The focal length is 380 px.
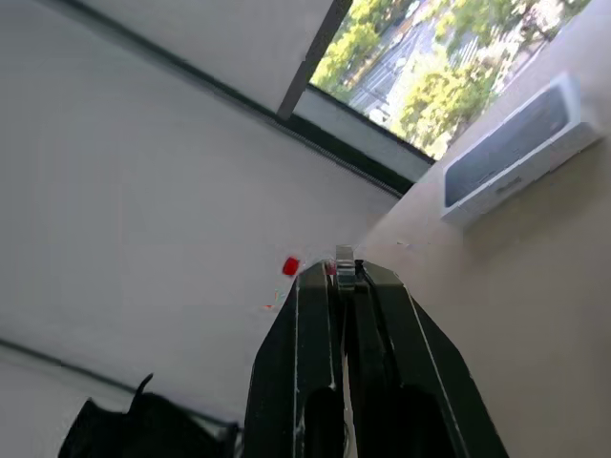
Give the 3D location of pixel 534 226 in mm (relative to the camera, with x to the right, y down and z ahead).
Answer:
(220, -2, 355)

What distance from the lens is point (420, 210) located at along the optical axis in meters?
0.575

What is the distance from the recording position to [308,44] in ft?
2.315

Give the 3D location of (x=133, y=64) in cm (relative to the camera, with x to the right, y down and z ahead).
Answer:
(-38.6, -37.5, 85.0)

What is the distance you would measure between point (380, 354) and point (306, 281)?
23 millimetres

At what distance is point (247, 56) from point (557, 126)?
1.951ft

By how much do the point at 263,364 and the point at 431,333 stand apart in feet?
0.100

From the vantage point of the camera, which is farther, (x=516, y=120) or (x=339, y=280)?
(x=516, y=120)

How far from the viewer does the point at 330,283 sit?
0.084m

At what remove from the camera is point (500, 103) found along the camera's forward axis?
506 mm

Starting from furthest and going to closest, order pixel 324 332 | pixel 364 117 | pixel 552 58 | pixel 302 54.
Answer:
pixel 364 117, pixel 302 54, pixel 552 58, pixel 324 332

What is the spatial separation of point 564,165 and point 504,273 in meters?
0.117

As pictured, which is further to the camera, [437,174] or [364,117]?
[364,117]

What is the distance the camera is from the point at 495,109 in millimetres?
509

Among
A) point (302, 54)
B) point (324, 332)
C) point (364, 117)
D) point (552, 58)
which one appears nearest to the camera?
point (324, 332)

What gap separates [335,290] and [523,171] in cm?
37.1

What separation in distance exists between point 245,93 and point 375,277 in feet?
2.639

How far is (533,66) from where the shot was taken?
0.480 meters

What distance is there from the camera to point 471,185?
43.0cm

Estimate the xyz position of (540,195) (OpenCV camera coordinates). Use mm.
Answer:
(234, -33, 366)

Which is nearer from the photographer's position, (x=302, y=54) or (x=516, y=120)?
(x=516, y=120)

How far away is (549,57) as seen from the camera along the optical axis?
1.487 feet

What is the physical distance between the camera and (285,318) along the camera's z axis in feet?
0.233
